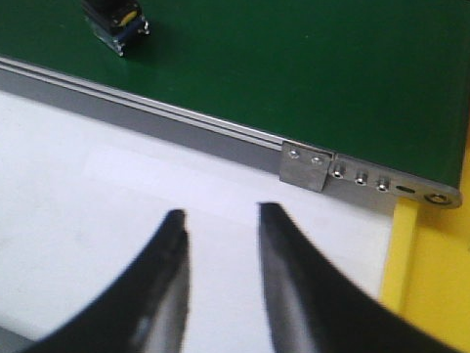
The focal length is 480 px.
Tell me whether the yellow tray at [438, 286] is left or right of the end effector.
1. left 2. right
2
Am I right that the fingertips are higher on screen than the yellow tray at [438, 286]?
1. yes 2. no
1
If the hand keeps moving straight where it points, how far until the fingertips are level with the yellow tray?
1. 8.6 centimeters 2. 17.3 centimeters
2
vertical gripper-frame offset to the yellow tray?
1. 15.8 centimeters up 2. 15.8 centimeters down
2
